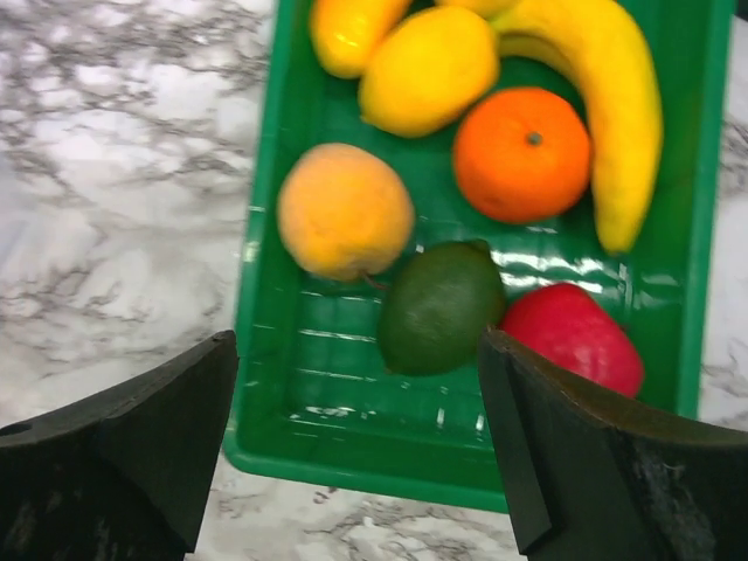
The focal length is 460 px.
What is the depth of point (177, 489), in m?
0.104
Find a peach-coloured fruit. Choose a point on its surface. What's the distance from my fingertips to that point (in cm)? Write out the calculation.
Where the fingertips would meet: pixel (359, 344), depth ≈ 14.9 cm
Peach-coloured fruit: pixel (344, 210), depth ≈ 23.6 cm
Ahead = object depth - fingertip depth = 23.6 - 14.9 = 8.7 cm
Right of the fingertips ≈ -1.1 cm
Down from the fingertips ≈ -5.7 cm
Straight-line distance = sqrt(ahead^2 + right^2 + down^2) = sqrt(8.7^2 + (-1.1)^2 + (-5.7)^2) = 10.5 cm
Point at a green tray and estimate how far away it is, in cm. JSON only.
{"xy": [352, 456], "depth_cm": 26.5}
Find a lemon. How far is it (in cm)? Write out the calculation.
Pixel: (428, 67)
Edge pixels: (390, 31), (463, 111)
Apparent span = sqrt((463 - 390)^2 + (111 - 31)^2) = 108 px
True span ≈ 6.1 cm
Distance = focal length * true span / apparent span = 460 * 6.1 / 108 = 26.0 cm
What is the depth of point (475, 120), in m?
0.248
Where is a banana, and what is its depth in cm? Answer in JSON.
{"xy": [597, 95], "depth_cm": 23.8}
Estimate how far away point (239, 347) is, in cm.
25.4
